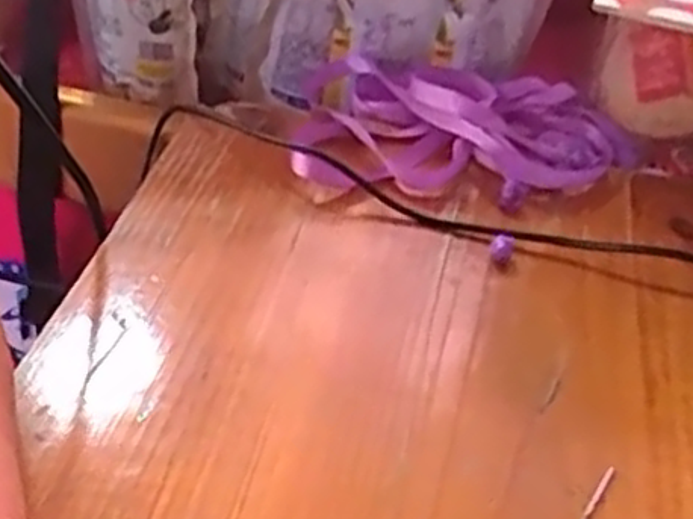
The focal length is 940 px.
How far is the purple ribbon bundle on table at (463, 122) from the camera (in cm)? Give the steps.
Edge pixels: (306, 121), (634, 164)
Real size ≈ 16.4 cm
Size in the image = sqrt((634 - 306)^2 + (164 - 121)^2) = 331 px
Depth = focal length * real size / size in the image = 940 * 16.4 / 331 = 46.6 cm
